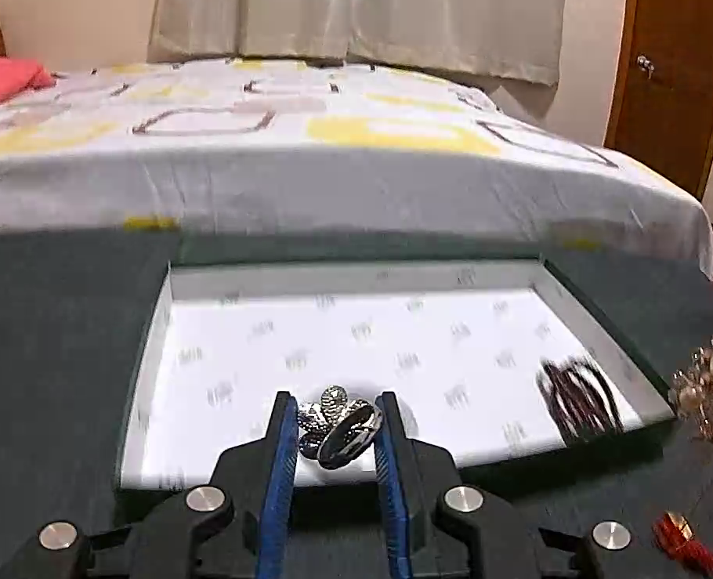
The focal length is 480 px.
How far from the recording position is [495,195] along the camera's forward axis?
0.580 metres

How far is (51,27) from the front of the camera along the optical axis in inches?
61.65

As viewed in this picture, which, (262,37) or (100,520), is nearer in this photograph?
(100,520)

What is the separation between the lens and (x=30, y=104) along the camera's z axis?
0.949 metres

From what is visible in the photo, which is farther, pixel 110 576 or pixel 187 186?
pixel 187 186

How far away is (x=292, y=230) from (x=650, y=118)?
2243 millimetres

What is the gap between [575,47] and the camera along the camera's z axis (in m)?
1.811

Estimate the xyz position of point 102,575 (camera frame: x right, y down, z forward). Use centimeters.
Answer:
(-4.0, 4.6, 6.0)

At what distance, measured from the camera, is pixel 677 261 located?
0.605m

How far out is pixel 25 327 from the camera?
0.319 m

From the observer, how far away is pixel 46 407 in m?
0.253

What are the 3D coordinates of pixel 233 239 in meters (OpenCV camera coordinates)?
(-0.140, -0.057, 0.536)

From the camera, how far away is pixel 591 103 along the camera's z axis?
1.954 m

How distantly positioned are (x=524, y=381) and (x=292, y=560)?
0.200m

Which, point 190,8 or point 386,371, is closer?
point 386,371

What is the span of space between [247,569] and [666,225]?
74.7 centimetres

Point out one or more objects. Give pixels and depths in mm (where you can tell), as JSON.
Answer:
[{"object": "dark bead bracelet", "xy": [577, 394]}, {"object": "red knot charm", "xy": [691, 544], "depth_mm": 188}, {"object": "bed", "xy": [219, 152], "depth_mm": 548}]

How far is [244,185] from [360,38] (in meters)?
1.451
